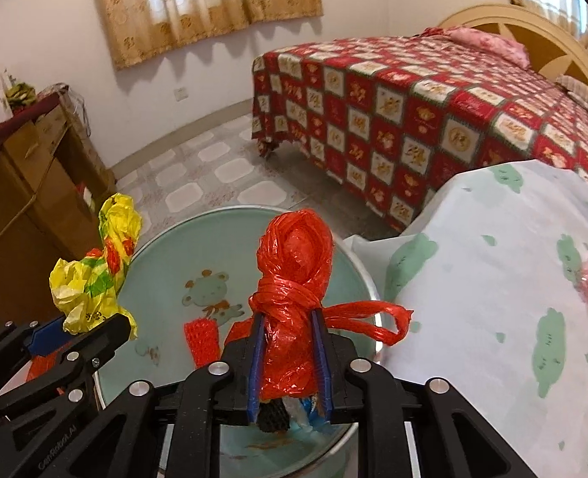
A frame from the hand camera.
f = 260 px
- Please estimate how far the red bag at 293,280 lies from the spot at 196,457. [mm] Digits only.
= 84
